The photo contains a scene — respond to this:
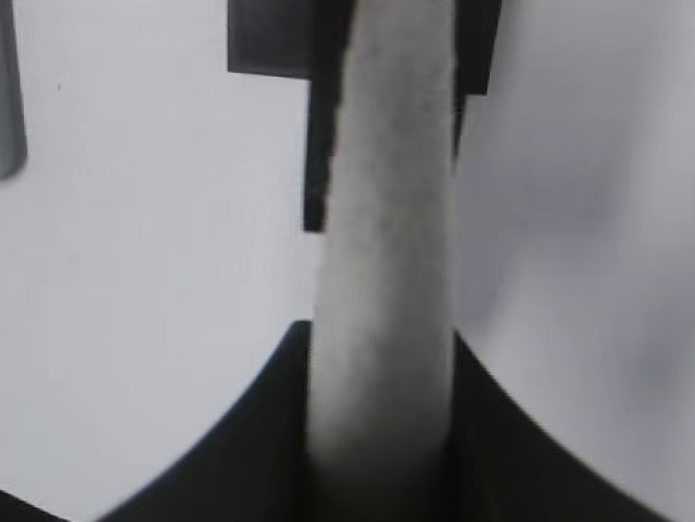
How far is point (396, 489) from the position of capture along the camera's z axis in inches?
3.34

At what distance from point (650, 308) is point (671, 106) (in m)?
0.073

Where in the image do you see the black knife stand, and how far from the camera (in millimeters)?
(270,11), 180 millimeters

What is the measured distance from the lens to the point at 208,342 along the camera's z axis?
0.776 feet

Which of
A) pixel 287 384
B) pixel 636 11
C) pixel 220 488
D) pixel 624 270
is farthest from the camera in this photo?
pixel 624 270

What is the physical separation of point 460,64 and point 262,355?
0.123 meters

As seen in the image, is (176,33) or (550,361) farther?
(550,361)

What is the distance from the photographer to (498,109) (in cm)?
19.5

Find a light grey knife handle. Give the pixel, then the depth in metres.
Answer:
(388, 208), 0.089 metres

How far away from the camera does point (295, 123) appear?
0.649 feet

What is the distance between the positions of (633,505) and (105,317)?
0.656 feet

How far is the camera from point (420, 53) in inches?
3.77

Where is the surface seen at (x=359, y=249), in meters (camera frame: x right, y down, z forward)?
(0.002, -0.002, 0.089)

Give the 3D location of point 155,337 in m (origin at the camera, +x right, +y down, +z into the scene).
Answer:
(-0.068, 0.027, 0.235)

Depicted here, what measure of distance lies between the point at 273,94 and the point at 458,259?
8.2cm

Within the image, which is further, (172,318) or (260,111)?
(172,318)

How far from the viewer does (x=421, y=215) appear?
90mm

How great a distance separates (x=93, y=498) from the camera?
273 mm

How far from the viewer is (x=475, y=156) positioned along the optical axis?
202mm
